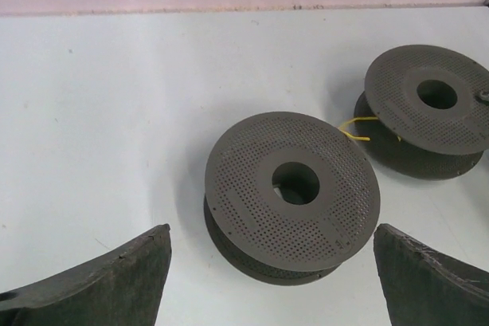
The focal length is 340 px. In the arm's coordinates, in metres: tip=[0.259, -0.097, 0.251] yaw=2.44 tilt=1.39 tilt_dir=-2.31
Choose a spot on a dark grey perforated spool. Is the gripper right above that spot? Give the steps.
Dark grey perforated spool: pixel (300, 232)
Going straight down, the gripper lands at: (232, 320)
Error right in the image ≈ 0.061 m
Error up in the image ≈ 0.079 m
Image right, in the arm's axes = (cos(yaw), sin(yaw)) = (cos(2.44), sin(2.44)) = (-0.764, 0.645)
Image up, in the arm's axes = (-sin(yaw), cos(yaw)) = (-0.645, -0.764)
Move = error right · image right + error up · image up = 0.061 · (-0.764, 0.645) + 0.079 · (-0.645, -0.764) = (-0.098, -0.021) m
Target = tip + move = (0.259, -0.097) + (-0.098, -0.021) = (0.161, -0.118) m
Distance to move = √((-0.098)² + (-0.021)²) = 0.100 m
Lined up (within 0.02 m)? 0.100 ≥ 0.02, so no
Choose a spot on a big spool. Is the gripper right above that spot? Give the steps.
Big spool: pixel (434, 131)
Going straight down, the gripper lands at: (232, 320)
Error right in the image ≈ 0.232 m
Error up in the image ≈ 0.216 m
Image right, in the arm's axes = (cos(yaw), sin(yaw)) = (cos(2.44), sin(2.44)) = (-0.764, 0.645)
Image up, in the arm's axes = (-sin(yaw), cos(yaw)) = (-0.645, -0.764)
Move = error right · image right + error up · image up = 0.232 · (-0.764, 0.645) + 0.216 · (-0.645, -0.764) = (-0.317, -0.015) m
Target = tip + move = (0.259, -0.097) + (-0.317, -0.015) = (-0.058, -0.112) m
Distance to move = √((-0.317)² + (-0.015)²) = 0.317 m
Lined up (within 0.02 m)? 0.317 ≥ 0.02, so no
